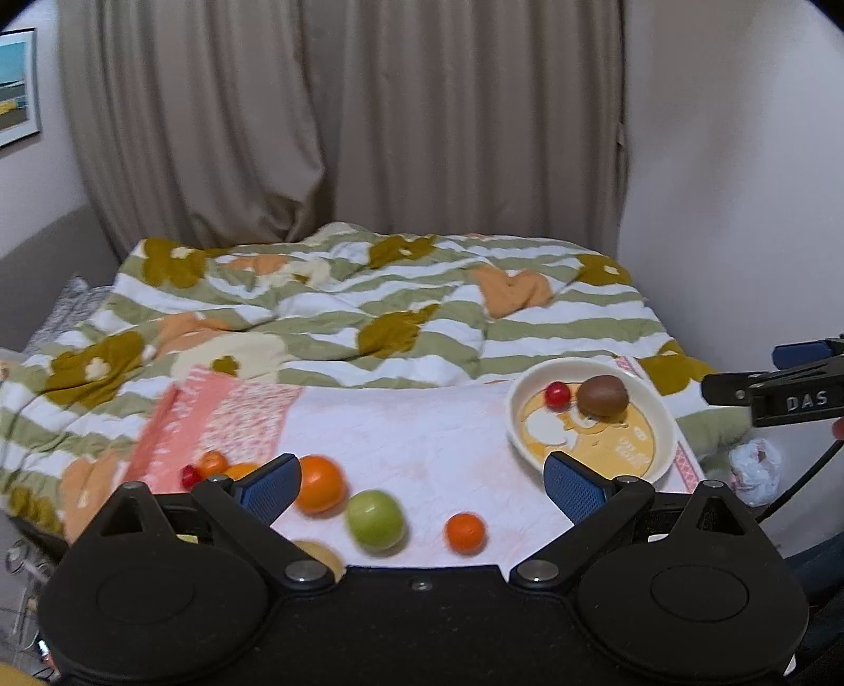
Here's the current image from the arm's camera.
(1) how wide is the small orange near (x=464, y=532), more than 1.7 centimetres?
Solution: Yes
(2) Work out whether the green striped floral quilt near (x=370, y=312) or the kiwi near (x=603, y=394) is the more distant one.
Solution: The green striped floral quilt
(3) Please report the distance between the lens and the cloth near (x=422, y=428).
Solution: 43.7 centimetres
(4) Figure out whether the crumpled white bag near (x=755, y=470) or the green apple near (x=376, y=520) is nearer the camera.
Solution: The green apple
